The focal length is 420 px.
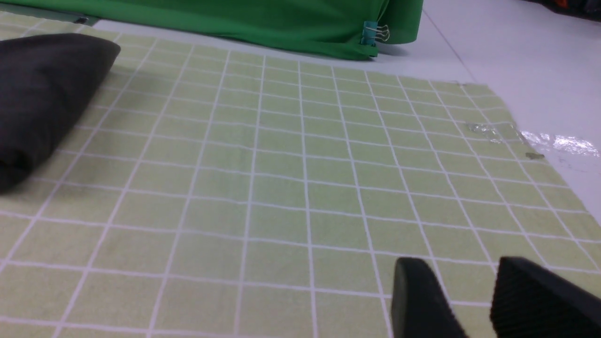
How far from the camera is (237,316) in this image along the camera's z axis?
0.864 feet

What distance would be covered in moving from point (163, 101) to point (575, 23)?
120.2cm

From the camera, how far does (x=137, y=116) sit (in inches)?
16.46

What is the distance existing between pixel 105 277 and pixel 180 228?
60 mm

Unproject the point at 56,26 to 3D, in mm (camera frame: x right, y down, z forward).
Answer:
(-321, -192, 543)

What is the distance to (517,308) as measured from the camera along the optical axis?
0.319 feet

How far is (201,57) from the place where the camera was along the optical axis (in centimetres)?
55.5

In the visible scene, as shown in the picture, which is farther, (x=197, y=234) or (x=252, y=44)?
(x=252, y=44)

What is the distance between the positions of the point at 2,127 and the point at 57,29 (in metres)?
0.296

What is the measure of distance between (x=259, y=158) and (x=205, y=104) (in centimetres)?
10.8

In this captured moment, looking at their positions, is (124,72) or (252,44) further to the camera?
(252,44)

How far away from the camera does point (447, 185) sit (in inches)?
16.59

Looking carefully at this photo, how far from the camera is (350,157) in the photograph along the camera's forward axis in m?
0.429

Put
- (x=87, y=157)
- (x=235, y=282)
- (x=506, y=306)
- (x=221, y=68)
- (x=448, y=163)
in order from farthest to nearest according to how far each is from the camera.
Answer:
1. (x=221, y=68)
2. (x=448, y=163)
3. (x=87, y=157)
4. (x=235, y=282)
5. (x=506, y=306)

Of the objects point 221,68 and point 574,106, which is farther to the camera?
point 574,106

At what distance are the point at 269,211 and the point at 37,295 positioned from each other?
0.163 m

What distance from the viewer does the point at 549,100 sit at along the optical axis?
658 millimetres

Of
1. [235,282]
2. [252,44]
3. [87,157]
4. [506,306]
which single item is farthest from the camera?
[252,44]

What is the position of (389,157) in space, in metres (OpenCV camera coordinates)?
(0.083, -0.020, 0.443)

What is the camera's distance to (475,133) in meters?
0.523

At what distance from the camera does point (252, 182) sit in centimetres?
36.9

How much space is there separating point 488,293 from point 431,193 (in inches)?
4.54

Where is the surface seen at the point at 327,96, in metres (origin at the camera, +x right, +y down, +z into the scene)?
(0.022, -0.101, 0.532)
